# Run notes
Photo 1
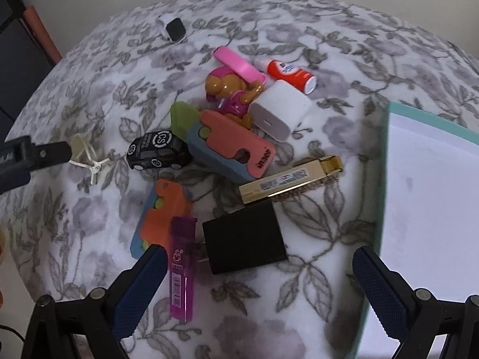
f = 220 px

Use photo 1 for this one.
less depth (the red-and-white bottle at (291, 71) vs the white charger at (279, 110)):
the white charger
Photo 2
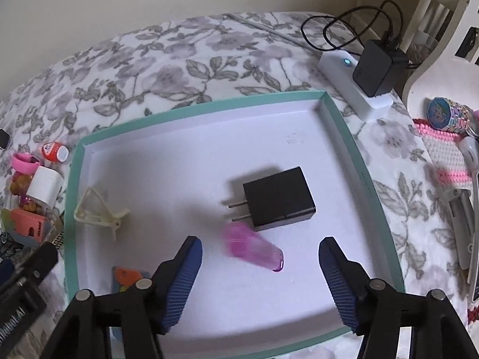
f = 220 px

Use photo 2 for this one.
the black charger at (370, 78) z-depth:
22 centimeters
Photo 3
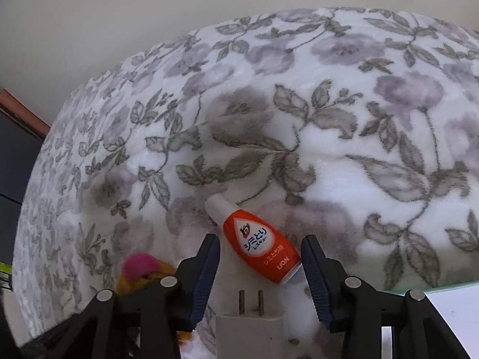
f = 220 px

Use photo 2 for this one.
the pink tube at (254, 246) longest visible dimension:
6 centimeters
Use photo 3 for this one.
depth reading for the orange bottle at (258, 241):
13 centimeters
